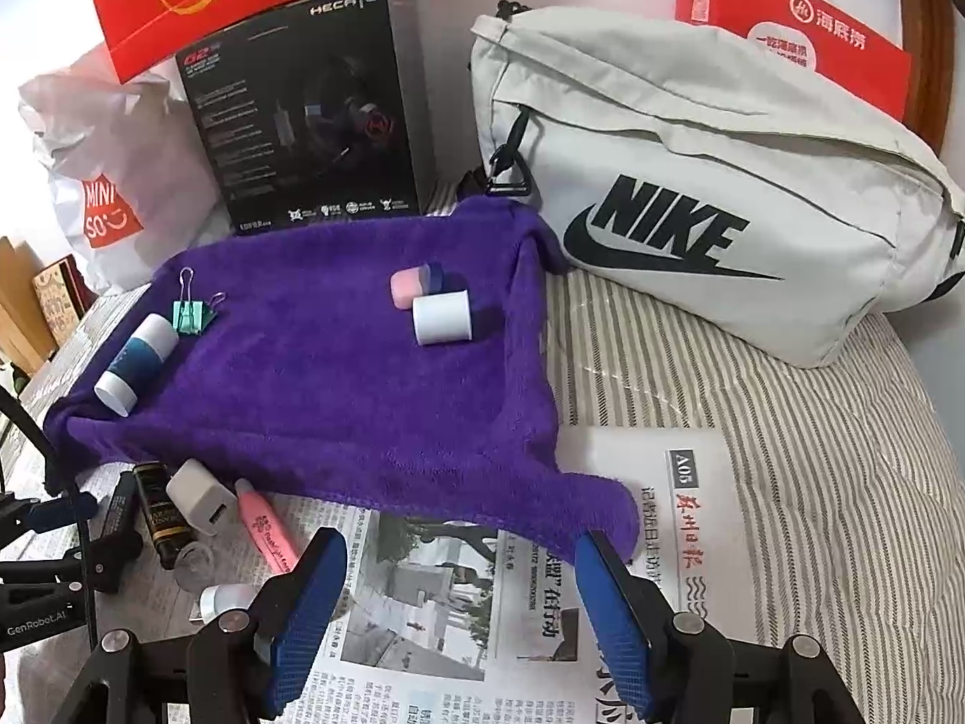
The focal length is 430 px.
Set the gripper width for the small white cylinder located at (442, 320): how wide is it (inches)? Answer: about 1.3 inches
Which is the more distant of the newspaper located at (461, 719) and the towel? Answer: the towel
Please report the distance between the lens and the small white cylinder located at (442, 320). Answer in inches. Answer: about 9.3 inches
